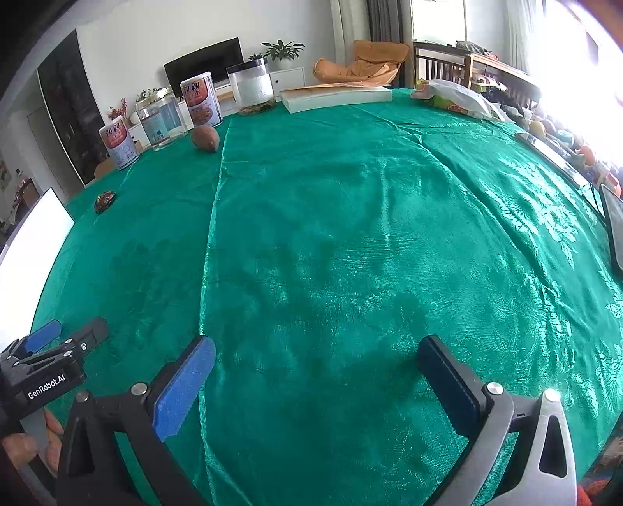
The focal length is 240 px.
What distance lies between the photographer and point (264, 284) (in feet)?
0.480

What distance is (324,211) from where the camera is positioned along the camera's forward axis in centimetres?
18.0

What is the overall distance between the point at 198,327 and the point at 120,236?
191 mm

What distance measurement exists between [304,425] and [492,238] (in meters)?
0.178

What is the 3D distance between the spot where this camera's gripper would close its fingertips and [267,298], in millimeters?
36

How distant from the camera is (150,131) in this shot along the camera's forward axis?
34.7 cm

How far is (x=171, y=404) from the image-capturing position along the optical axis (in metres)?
0.063

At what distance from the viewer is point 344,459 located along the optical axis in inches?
3.23

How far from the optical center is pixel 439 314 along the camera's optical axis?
119 mm

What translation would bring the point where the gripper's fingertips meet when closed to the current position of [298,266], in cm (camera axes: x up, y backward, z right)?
(3.8, -2.2, -1.2)

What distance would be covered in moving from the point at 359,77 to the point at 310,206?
5.761 feet

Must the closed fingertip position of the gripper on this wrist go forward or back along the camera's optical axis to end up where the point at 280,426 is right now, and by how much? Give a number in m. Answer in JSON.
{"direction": "back", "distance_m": 0.034}

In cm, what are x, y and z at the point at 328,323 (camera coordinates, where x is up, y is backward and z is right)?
(-3.0, -12.6, 0.7)

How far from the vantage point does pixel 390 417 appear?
0.301ft

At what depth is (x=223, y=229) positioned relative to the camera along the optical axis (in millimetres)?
184

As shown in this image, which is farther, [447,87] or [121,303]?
[447,87]

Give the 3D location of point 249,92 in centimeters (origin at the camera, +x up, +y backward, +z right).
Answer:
(34.2, -36.2, -12.7)

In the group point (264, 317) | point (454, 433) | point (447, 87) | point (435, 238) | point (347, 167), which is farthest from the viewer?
point (447, 87)

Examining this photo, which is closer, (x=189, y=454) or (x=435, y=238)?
(x=189, y=454)

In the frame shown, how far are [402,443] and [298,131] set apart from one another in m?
0.348

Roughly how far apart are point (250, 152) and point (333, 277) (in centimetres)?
21.7

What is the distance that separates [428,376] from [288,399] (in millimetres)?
67

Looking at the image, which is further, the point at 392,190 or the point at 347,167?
the point at 347,167

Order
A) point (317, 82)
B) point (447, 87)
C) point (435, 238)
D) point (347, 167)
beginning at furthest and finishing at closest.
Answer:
1. point (317, 82)
2. point (447, 87)
3. point (347, 167)
4. point (435, 238)

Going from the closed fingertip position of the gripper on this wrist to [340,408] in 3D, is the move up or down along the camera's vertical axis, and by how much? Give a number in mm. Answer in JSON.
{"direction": "down", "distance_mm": 29}

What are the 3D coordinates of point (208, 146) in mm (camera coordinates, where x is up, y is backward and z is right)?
(174, -288, -154)

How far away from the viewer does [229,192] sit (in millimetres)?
217
